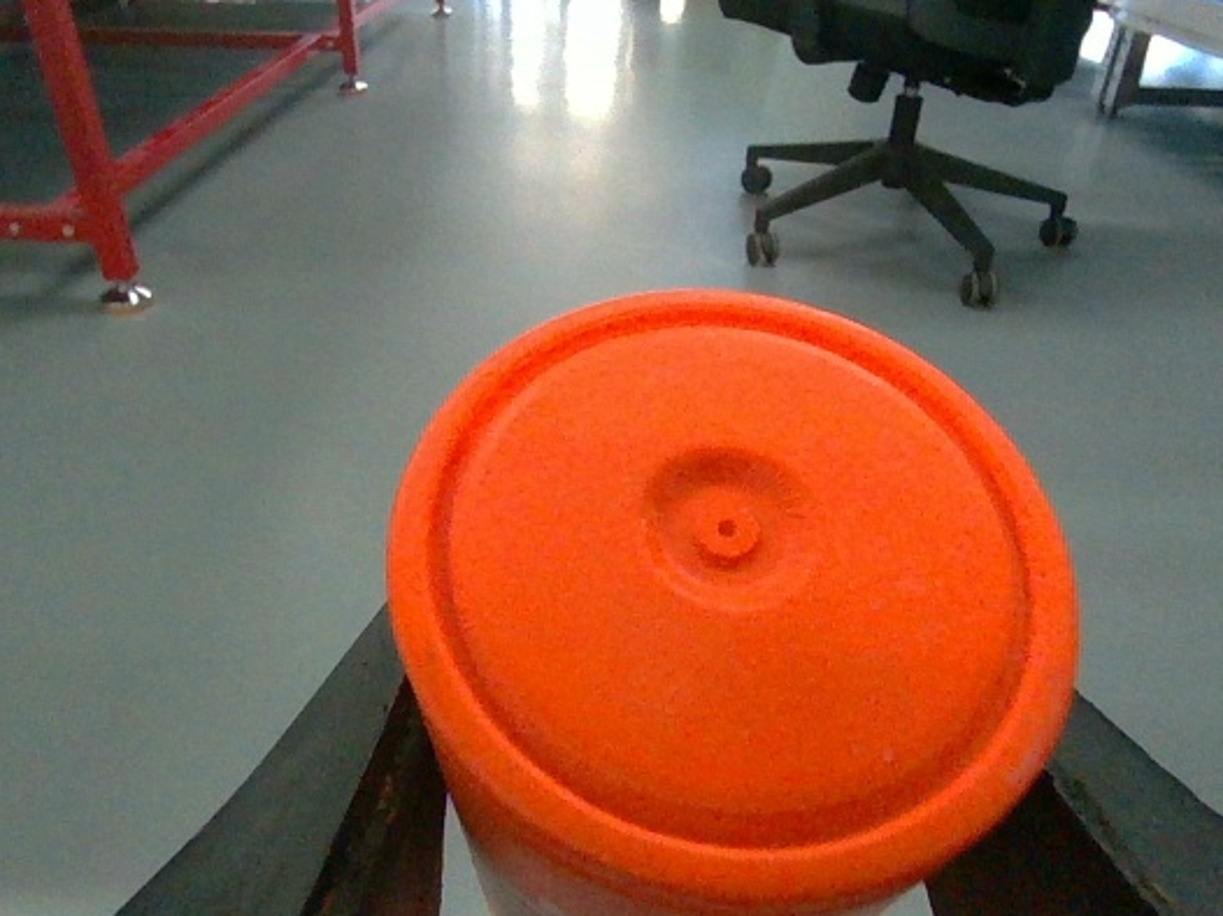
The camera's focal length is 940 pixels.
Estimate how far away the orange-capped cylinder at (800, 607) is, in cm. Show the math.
Actual size ≈ 4.7 cm
Opposite edges: (389, 607), (1075, 607)
Size in the image = 1075 - 389 = 686 px
Distance from the camera = focal length × actual size / size in the image = 940 × 4.7 / 686 = 6.4 cm
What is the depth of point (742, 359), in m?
0.070
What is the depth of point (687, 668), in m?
0.062
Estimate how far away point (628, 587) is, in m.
0.063
